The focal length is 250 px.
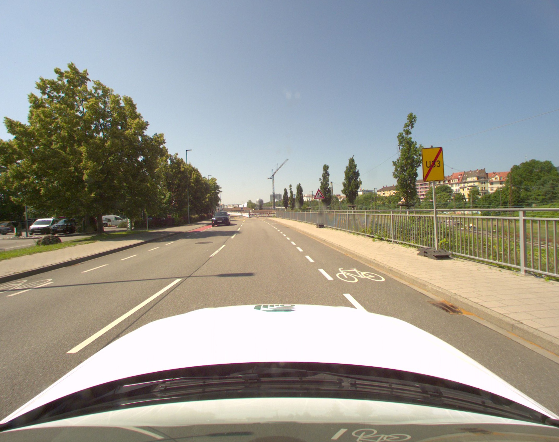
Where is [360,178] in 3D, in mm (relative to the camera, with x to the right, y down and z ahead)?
(5881, -3039, 18230)

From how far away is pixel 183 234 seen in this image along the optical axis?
19383mm

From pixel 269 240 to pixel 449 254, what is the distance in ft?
25.7

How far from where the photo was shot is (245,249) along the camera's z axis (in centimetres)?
1003

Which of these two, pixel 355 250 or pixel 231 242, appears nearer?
pixel 355 250

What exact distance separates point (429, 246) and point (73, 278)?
9892 mm

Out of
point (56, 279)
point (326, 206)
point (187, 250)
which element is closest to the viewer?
point (56, 279)

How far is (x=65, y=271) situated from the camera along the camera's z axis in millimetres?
7217

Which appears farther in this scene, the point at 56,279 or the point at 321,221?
the point at 321,221

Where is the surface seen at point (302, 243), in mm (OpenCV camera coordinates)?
(1081, 1004, 11804)

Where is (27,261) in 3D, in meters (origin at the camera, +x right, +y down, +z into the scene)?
(-8.42, 1.34, 8.20)

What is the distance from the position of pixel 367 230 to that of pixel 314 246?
349 centimetres

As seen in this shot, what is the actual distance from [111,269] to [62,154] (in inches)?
475

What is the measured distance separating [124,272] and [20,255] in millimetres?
6174

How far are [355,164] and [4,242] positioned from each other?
90.5ft

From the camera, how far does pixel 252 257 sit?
8.39 m

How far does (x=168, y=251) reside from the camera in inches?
399

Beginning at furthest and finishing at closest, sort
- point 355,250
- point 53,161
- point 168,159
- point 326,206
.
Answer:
point 168,159
point 326,206
point 53,161
point 355,250

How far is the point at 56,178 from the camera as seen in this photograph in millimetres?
14007

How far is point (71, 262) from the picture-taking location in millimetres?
8423

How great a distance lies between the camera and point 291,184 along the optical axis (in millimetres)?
46470

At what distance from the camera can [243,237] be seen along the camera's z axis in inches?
586

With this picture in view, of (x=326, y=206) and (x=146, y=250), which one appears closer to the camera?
(x=146, y=250)
